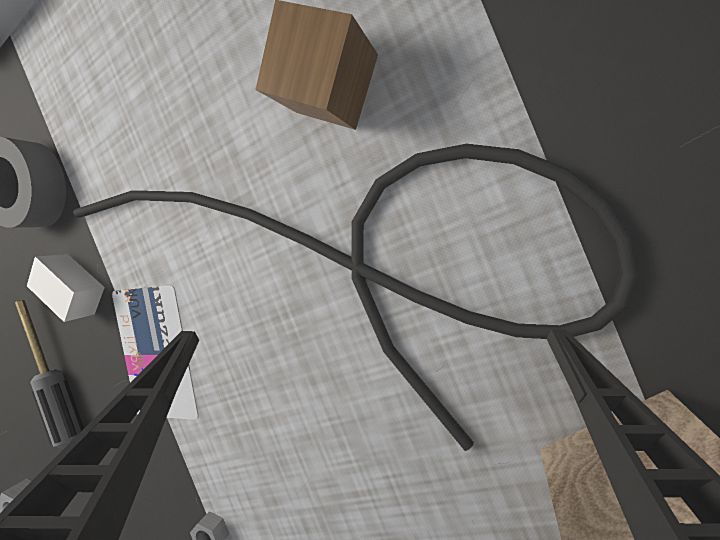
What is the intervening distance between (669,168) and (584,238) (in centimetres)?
3.5

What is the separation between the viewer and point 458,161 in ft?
0.49

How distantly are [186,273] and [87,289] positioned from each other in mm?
73

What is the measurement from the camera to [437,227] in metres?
0.15

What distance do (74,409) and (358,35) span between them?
30.8cm

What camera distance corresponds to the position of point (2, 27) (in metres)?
0.22

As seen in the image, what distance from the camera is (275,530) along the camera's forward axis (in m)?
0.21

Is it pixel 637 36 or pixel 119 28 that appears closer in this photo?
pixel 637 36

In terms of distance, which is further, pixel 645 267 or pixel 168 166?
pixel 168 166

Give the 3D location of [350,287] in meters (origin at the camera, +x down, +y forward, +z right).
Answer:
(0.009, 0.173, -0.005)

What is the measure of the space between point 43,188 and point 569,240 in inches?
11.67

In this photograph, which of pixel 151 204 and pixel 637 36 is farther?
pixel 151 204

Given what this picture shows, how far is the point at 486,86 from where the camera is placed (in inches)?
5.57

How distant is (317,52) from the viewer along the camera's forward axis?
5.09 inches

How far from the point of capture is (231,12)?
0.572 feet

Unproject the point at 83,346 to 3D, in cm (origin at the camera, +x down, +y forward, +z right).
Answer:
(5.4, 24.8, -19.6)

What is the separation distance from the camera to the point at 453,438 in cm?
16.6
